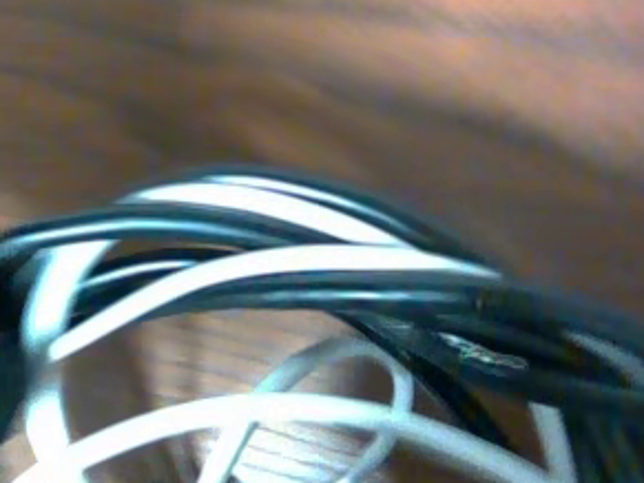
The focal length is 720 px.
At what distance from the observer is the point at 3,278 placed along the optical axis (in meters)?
0.100

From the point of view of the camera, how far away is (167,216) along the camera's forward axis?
3.99 inches

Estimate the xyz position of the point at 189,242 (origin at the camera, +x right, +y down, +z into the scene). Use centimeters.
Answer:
(-1.9, 0.0, 10.4)

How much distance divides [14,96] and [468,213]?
110mm

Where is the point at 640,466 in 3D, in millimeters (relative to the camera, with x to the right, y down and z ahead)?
(43, 32, 109)

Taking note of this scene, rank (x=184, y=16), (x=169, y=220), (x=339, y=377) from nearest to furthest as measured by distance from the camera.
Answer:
(x=169, y=220) < (x=339, y=377) < (x=184, y=16)

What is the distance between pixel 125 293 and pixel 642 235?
0.085 m

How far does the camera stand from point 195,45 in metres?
0.159

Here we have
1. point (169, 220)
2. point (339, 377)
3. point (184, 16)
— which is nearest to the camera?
point (169, 220)

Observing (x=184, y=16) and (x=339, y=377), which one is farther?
(x=184, y=16)

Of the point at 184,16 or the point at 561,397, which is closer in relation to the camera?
the point at 561,397

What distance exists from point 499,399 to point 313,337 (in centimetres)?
3.4

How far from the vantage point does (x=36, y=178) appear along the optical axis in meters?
0.163

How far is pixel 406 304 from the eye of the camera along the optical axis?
0.342 feet

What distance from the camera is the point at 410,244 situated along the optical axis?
0.359ft

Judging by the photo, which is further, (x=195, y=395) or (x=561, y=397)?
(x=195, y=395)

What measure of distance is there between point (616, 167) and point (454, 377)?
46 millimetres

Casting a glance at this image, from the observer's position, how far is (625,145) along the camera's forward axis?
0.135 metres

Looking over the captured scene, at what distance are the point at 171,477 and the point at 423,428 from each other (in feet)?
0.181

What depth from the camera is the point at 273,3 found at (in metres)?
0.156

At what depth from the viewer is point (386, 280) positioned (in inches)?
4.01

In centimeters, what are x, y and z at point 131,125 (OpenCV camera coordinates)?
(-4.3, -2.6, 15.9)

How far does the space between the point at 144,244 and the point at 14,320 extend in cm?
2.3
